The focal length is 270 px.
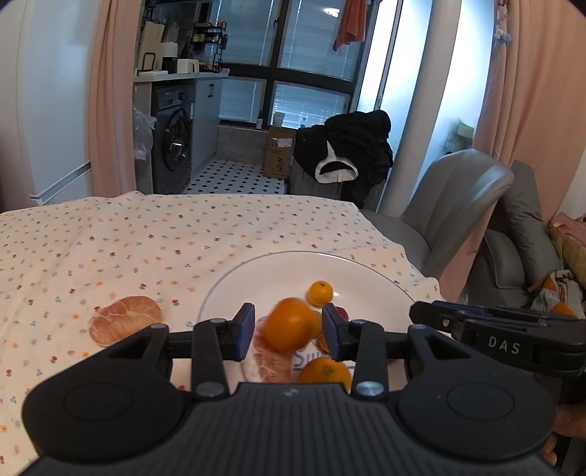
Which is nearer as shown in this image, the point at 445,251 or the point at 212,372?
the point at 212,372

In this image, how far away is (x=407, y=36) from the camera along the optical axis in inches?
45.16

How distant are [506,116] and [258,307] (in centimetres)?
114.0

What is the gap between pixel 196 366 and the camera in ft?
0.23

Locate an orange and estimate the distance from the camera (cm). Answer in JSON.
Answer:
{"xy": [291, 324], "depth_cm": 18.1}

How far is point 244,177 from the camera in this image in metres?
2.35

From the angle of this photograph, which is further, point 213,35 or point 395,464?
point 213,35

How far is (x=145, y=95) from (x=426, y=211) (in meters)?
1.51

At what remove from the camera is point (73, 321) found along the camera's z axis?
0.631 feet

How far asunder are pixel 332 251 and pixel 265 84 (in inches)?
99.51

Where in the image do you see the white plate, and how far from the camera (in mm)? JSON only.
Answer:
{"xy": [366, 271], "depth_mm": 282}

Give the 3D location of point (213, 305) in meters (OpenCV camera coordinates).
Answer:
(-0.062, 0.048, 0.210)

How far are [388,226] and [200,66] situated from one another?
2.08 meters

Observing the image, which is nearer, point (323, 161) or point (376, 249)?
point (376, 249)

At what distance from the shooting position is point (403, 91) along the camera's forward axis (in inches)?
46.59

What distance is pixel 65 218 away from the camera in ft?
1.03

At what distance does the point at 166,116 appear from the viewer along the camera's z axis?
138.6 cm

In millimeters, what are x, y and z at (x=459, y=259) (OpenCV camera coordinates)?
(749, 66, 1040)

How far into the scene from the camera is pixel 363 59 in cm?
203.0
